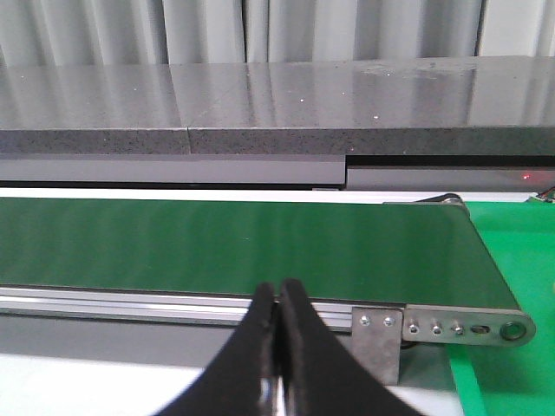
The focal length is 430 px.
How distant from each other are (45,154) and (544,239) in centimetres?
67.7

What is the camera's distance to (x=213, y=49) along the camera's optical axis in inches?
43.78

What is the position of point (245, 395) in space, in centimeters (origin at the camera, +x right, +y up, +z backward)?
(-0.4, -3.0, -6.5)

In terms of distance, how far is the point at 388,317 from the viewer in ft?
0.954

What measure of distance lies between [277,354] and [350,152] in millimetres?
513

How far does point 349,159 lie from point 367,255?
282mm

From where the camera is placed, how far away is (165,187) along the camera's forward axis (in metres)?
0.656

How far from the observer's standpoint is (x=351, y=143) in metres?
0.576

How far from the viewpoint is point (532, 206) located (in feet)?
1.581

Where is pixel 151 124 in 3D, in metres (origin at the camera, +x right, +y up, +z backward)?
(-0.180, 0.107, -0.623)

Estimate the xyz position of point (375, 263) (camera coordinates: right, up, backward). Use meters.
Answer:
(0.078, -0.051, -0.333)

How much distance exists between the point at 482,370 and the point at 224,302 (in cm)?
19.9

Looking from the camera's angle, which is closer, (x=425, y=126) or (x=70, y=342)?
(x=70, y=342)

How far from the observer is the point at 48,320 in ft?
1.293

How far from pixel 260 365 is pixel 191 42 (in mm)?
1153

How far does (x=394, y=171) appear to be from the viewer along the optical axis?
1.981 ft

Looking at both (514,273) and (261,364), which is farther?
(514,273)

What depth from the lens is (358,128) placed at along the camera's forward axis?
1.860 ft

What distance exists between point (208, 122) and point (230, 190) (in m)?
0.103

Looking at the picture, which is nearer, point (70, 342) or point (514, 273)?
point (70, 342)

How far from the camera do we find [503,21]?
1.030m

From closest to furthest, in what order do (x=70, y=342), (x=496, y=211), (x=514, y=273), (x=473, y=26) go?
(x=70, y=342), (x=514, y=273), (x=496, y=211), (x=473, y=26)

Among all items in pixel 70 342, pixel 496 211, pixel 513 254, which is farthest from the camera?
pixel 496 211
